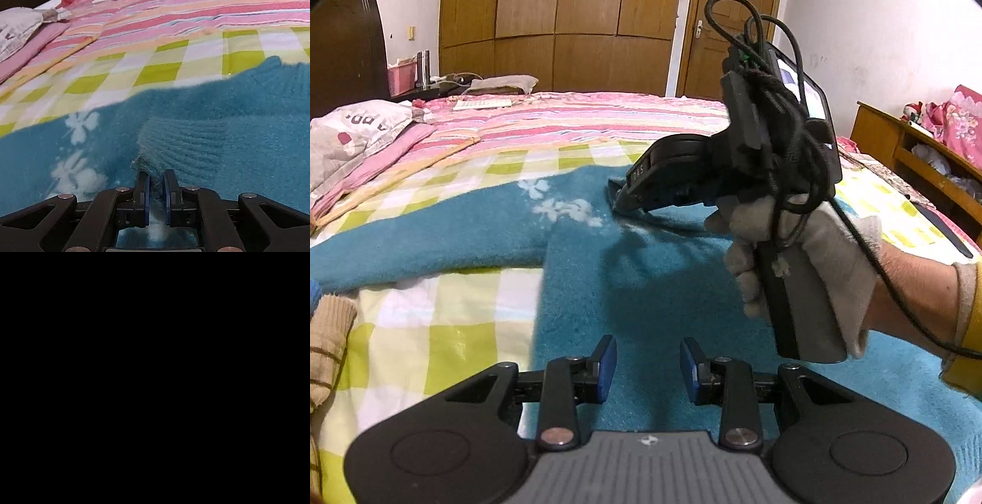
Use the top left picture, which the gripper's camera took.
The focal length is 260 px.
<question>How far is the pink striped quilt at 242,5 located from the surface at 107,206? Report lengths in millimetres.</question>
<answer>About 525 mm apart.</answer>
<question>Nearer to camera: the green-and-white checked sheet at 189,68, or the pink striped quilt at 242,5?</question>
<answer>The green-and-white checked sheet, I think.</answer>
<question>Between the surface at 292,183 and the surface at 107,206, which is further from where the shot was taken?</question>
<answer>Looks like the surface at 292,183.</answer>
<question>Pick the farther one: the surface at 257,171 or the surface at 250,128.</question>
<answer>The farther one is the surface at 250,128.</answer>
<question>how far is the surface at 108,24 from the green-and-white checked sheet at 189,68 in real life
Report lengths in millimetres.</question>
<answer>Just about 413 mm.</answer>
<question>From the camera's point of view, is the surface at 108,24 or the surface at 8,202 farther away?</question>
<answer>I think the surface at 108,24.</answer>
